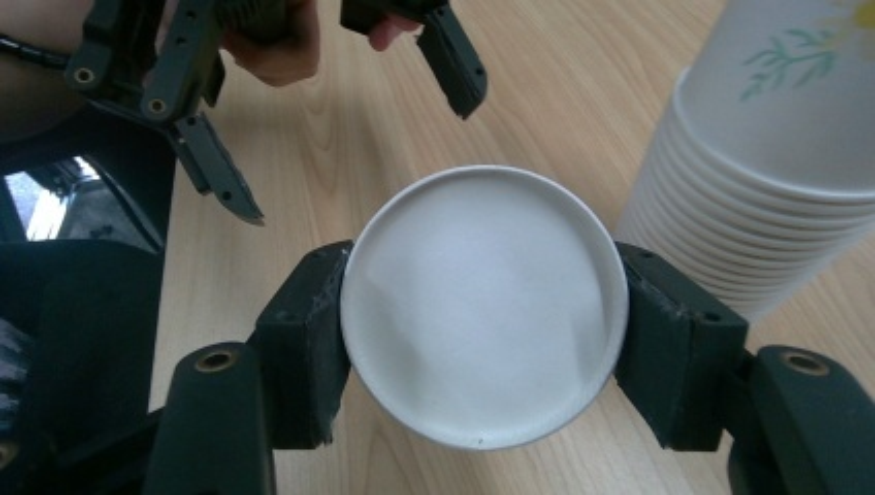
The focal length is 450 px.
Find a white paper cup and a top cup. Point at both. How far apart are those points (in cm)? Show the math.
White paper cup: pixel (483, 298), depth ~ 8.6 cm
Top cup: pixel (779, 83), depth ~ 10.9 cm
Difference in the image plane ~ 9.0 cm
Depth difference = 10.9 - 8.6 = 2.3 cm
Distance = sqrt(difference in the image plane**2 + depth difference**2) = sqrt(9.0**2 + 2.3**2) = 9.3 cm
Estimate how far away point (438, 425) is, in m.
0.08
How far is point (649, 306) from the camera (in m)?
0.08
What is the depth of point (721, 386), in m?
0.07
